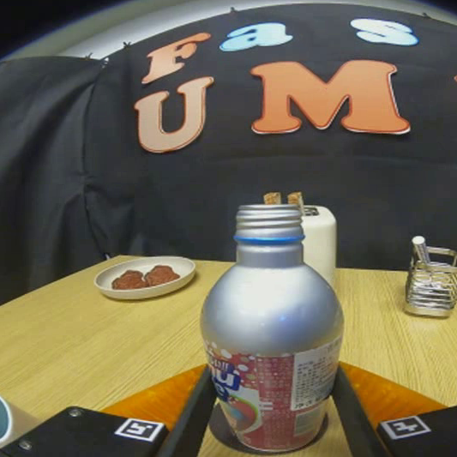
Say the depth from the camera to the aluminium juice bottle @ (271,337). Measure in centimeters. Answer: 10.2
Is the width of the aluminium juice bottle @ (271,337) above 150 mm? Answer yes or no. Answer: No.
